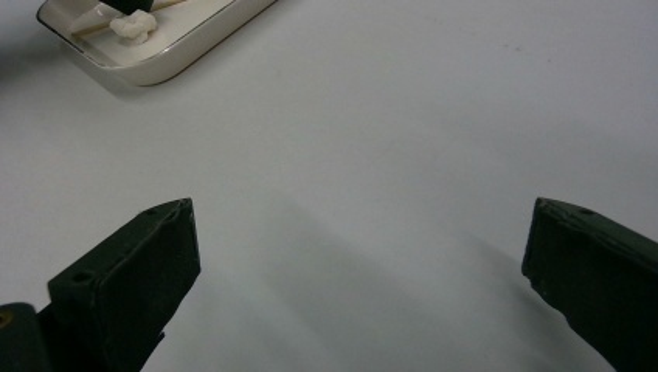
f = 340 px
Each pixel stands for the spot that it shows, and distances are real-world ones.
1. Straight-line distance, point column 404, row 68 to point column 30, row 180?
About 19.3 cm.
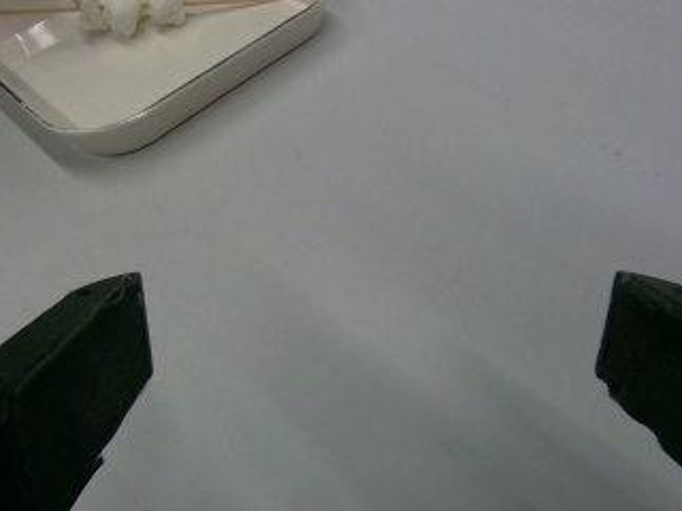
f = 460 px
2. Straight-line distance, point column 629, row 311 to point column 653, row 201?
About 9.9 cm.
